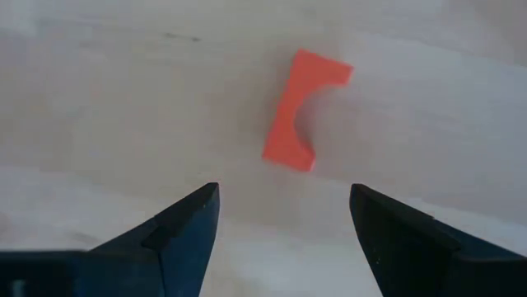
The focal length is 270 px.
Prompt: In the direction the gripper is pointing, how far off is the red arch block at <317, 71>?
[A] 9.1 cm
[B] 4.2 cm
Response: B

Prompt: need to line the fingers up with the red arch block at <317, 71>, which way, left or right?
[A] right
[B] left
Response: A

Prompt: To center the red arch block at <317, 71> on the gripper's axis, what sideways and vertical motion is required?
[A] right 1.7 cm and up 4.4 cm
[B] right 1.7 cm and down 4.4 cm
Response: A

